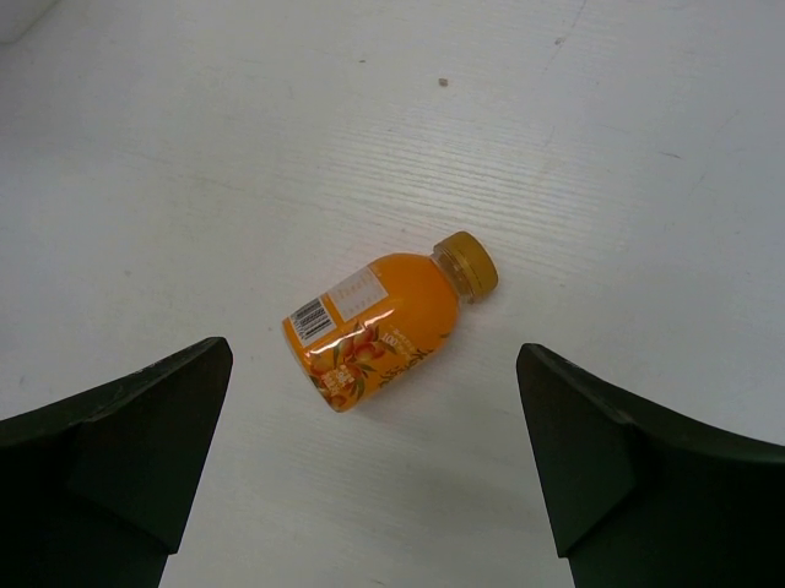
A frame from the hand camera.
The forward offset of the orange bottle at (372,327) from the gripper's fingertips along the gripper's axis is 2.5 inches.
